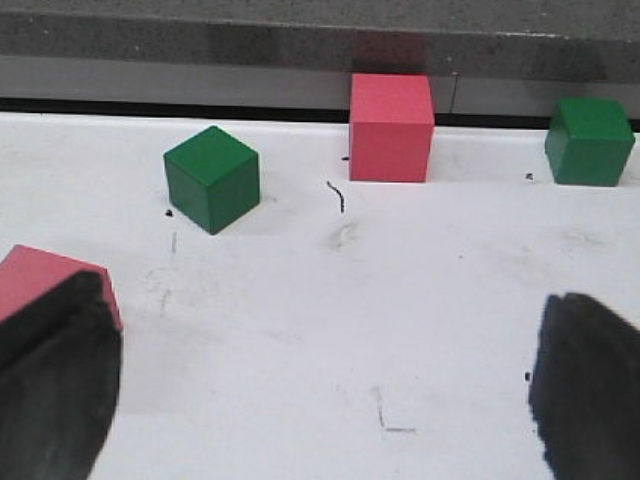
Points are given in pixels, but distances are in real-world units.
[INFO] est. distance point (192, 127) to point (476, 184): 23.5 centimeters
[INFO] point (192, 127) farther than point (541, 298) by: 11.1 centimeters
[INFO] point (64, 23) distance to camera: 55.4 centimeters
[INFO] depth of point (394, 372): 45.7 centimeters
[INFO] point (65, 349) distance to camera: 9.6 centimeters
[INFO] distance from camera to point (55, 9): 55.0 centimeters
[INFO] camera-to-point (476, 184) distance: 56.9 centimeters
